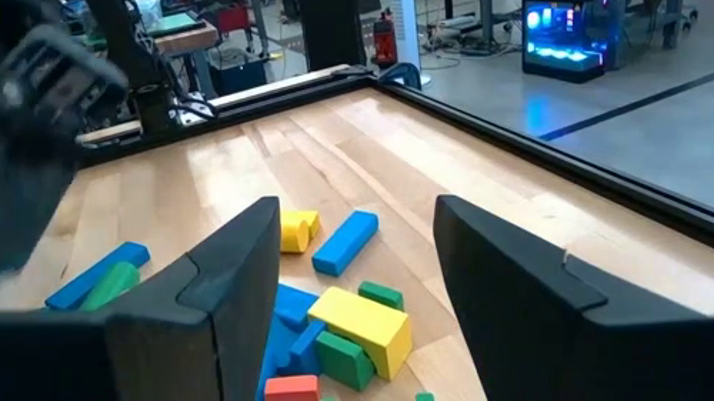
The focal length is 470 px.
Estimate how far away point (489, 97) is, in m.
3.147
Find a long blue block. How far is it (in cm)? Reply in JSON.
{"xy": [344, 244], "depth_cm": 39.1}
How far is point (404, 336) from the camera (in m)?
0.287
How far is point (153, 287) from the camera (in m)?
0.065
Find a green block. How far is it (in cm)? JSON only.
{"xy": [347, 366], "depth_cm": 27.6}
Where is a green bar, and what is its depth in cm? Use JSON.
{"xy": [122, 277], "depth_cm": 39.0}
